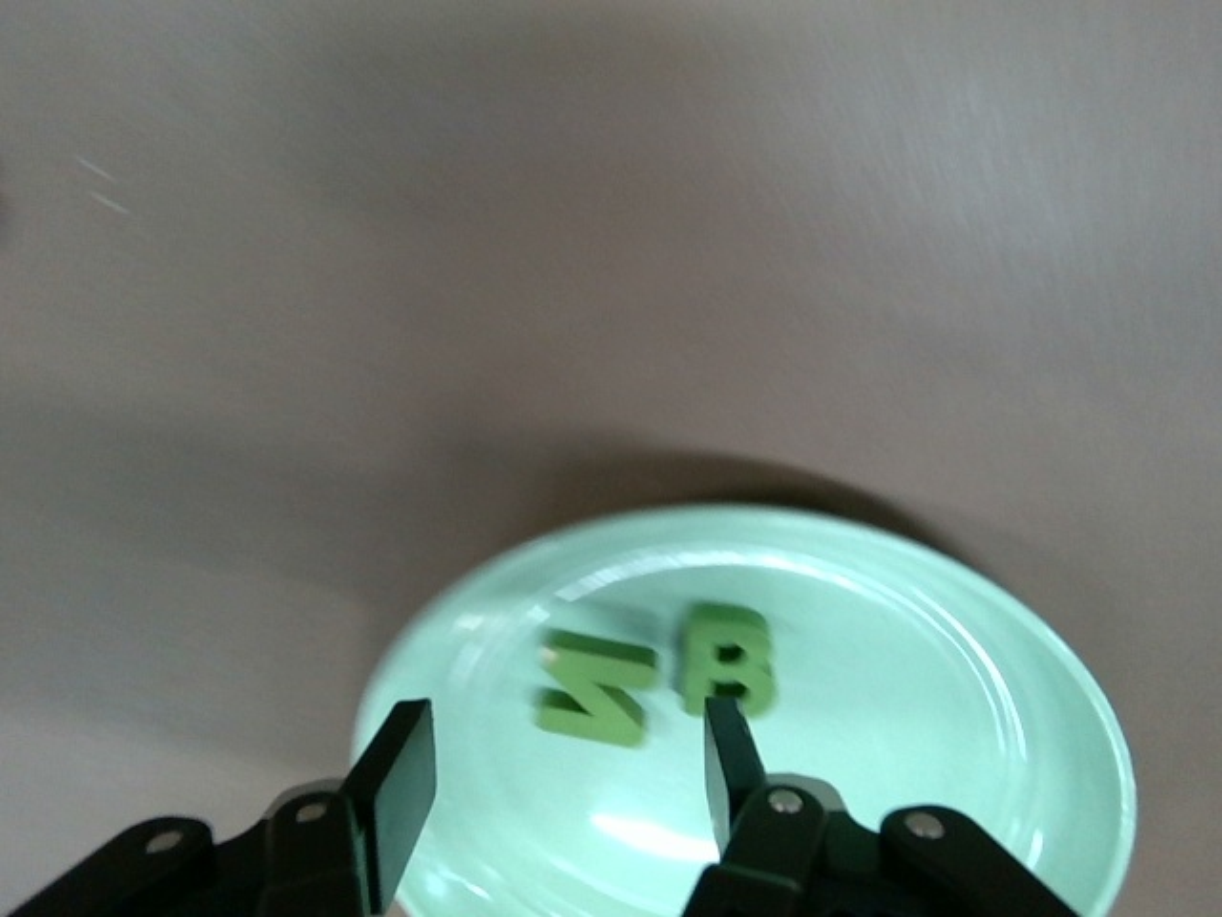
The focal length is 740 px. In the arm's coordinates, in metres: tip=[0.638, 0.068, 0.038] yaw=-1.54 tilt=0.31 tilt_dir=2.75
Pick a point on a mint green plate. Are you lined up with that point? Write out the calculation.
Mint green plate: pixel (927, 688)
Going straight down, the gripper lands at: (587, 651)
Error right in the image ≈ 0.086 m
Error up in the image ≈ -0.007 m
Image right, in the arm's axes = (cos(yaw), sin(yaw)) = (cos(-1.54), sin(-1.54)) = (0.031, -1.000)
Image up, in the arm's axes = (-sin(yaw), cos(yaw)) = (1.000, 0.031)
Move = error right × image right + error up × image up = 0.086 × (0.031, -1.000) + (-0.007) × (1.000, 0.031) = (-0.004, -0.086) m
Goal = tip + move = (0.638, 0.068) + (-0.004, -0.086) = (0.634, -0.018) m
Distance to move = √((-0.004)² + (-0.086)²) = 0.086 m
Lined up (within 0.02 m)? 0.086 ≥ 0.02, so no
